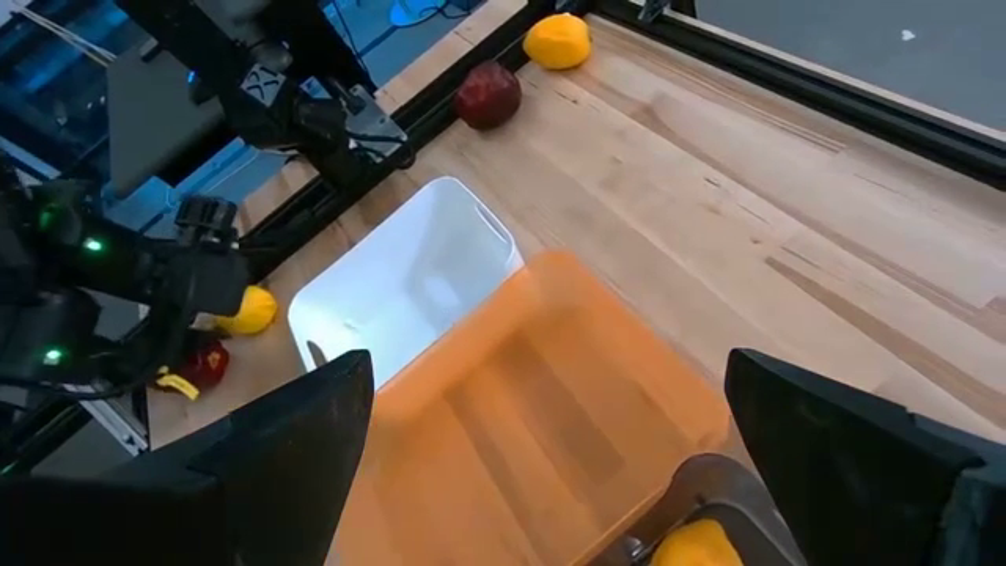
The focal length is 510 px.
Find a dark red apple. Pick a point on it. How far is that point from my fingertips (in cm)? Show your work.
Where the fingertips would meet: pixel (565, 372), depth: about 10.9 cm
Dark red apple: pixel (488, 99), depth: about 56.4 cm
Forward = object depth - fingertip depth = 56.4 - 10.9 = 45.5 cm
Right of the fingertips: about -4.1 cm
Down from the fingertips: about -22.3 cm
Distance = sqrt(forward^2 + right^2 + down^2) = sqrt(45.5^2 + (-4.1)^2 + (-22.3)^2) = 50.8 cm
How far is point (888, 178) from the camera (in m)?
0.38
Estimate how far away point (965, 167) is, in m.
0.36
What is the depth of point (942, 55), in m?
1.39
